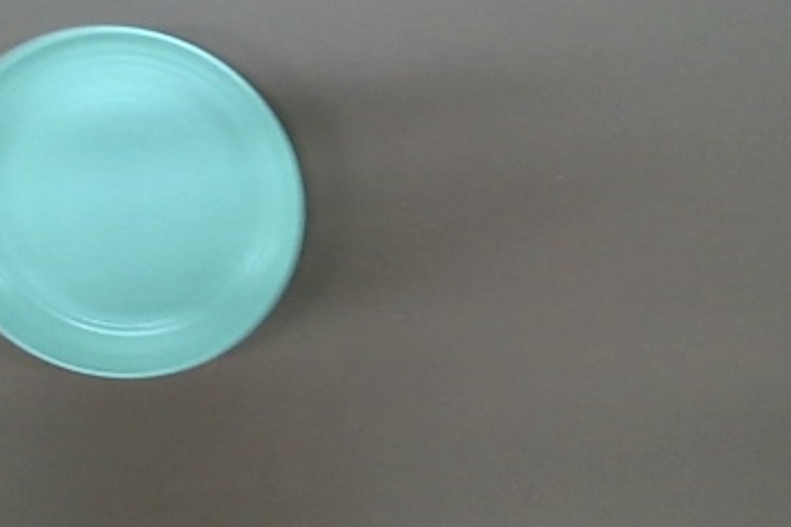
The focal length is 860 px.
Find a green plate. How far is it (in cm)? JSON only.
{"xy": [118, 192], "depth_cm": 48.6}
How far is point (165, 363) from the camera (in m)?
0.50
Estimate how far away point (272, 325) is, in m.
0.52
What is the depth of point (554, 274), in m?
0.52
